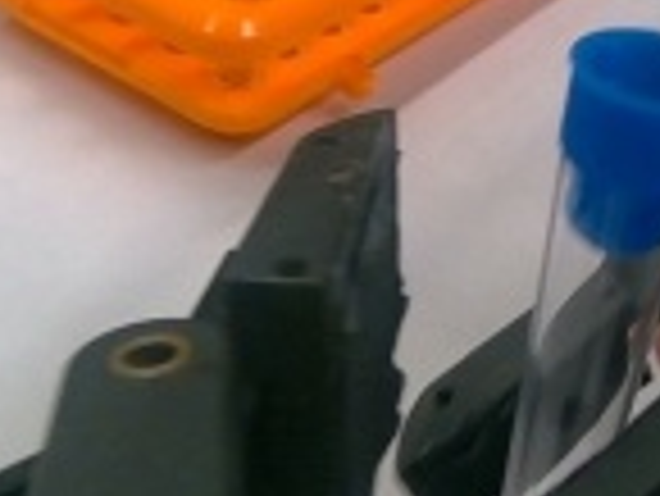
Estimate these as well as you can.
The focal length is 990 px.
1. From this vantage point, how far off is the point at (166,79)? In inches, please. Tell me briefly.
The z-distance from the camera to the point at (166,79) is 11.4 inches.
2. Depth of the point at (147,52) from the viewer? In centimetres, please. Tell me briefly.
The distance from the camera to the point at (147,52) is 29.8 centimetres.
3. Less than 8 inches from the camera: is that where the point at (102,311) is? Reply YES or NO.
NO.
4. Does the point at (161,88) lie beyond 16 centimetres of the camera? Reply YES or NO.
YES.
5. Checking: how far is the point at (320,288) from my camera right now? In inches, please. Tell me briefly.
The estimated depth of the point at (320,288) from the camera is 3.1 inches.
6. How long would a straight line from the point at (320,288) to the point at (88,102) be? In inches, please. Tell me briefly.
The 3D distance between the point at (320,288) and the point at (88,102) comes to 9.8 inches.
